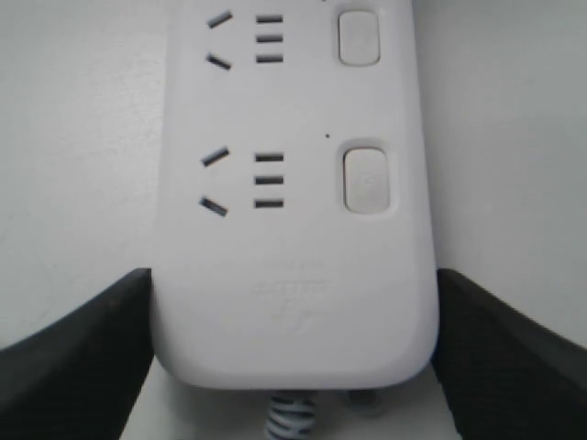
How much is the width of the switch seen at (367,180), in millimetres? 11 millimetres
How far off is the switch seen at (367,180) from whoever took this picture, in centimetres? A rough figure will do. 11 centimetres
